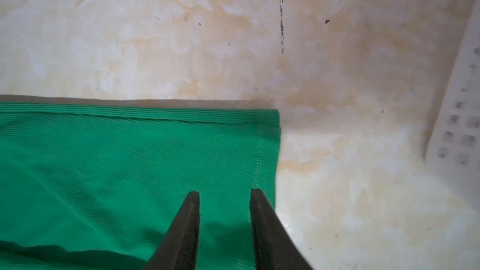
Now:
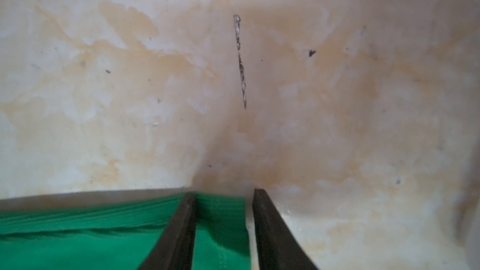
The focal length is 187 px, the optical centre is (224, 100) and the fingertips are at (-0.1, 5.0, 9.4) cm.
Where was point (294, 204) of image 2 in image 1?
[309, 120]
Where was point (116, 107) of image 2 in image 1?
[201, 46]
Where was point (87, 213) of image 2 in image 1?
[178, 110]
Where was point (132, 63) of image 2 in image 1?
[215, 20]
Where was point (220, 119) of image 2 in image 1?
[265, 59]
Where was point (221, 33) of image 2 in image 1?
[271, 5]
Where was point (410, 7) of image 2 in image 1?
out of view
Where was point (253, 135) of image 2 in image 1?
[286, 71]
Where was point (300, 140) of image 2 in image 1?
[316, 77]
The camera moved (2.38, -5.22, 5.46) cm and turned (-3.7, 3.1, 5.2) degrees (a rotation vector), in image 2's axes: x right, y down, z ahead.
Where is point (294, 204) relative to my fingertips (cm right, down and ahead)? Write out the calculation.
In image 1: (309, 120)
Lens distortion: small
Without the rotation = (309, 120) rotated by (3.7, -3.1, -5.2) degrees = (298, 100)
Parallax in y = 100 - 204 = -104 px
Pixels from centre = 100 - 100 = 0 px
Depth = (focal length * move down - pixels from centre * move ahead) / parallax = (187 * (-5.22) - 0 * 5.46) / (-104) = (-976.14 - 0) / (-104) = -976.14 / (-104) = 9.4 cm
Right of the camera ~ 3.5 cm
Down from the camera ~ 4.9 cm
Offset = (right, down, depth) - fingertips = (3.5, 4.9, 9.4) - (-0.1, 5.0, 9.4) = (3.6, -0.1, 0.0) cm
Would closing now pinch that exact spot? maybe
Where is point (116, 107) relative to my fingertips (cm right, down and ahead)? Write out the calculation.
In image 1: (201, 46)
Lens distortion: small, but non-square pixels can throw off triangulation
Depth ~ 9.4 cm
Right of the camera = (x - centre x) * depth / focal length = (116 - 224) * 9.4 / 187 = -5.4 cm
Down from the camera = (y - centre y) * depth / focal length = (107 - 100) * 9.4 / 187 = 0.4 cm
Offset = (right, down, depth) - fingertips = (-5.4, 0.4, 9.4) - (-0.1, 5.0, 9.4) = (-5.3, -4.6, 0.0) cm
Would closing now pinch that exact spot? no
